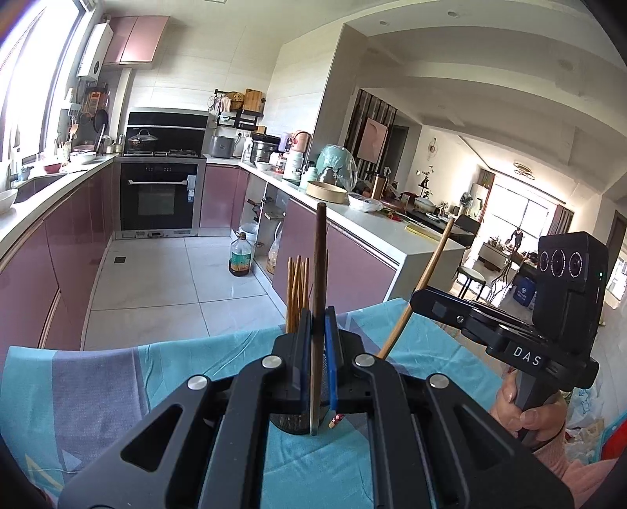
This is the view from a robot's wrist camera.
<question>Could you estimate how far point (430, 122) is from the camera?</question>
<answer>It's about 357.7 centimetres away.</answer>
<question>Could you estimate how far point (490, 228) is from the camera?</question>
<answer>It's about 464.6 centimetres away.</answer>
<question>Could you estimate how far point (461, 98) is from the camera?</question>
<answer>It's about 212.7 centimetres away.</answer>
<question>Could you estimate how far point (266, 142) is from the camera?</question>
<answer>It's about 186.2 centimetres away.</answer>
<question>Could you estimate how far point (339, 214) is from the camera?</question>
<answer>It's about 100.8 centimetres away.</answer>
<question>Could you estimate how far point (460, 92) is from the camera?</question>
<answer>It's about 192.7 centimetres away.</answer>
